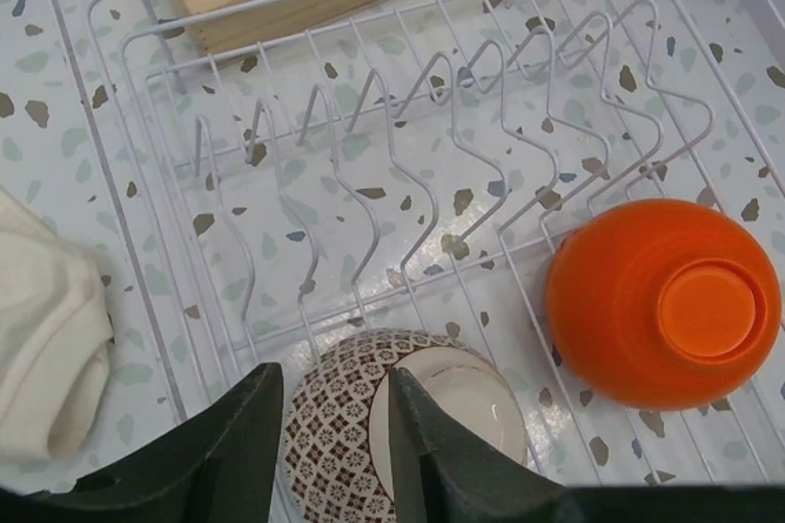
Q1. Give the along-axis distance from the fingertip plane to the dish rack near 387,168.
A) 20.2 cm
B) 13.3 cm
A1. A)

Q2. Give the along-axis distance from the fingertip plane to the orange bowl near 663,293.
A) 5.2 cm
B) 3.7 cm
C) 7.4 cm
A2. C)

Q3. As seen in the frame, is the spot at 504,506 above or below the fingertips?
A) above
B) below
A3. B)

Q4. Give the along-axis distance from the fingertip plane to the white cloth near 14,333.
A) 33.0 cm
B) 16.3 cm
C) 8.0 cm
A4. C)

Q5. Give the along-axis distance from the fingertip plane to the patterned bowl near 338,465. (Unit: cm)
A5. 0.8 cm

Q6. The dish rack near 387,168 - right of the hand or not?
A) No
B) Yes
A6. B)

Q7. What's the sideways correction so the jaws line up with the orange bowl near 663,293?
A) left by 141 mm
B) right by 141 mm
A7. B)

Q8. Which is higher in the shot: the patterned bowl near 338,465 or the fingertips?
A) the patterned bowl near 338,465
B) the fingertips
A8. B)

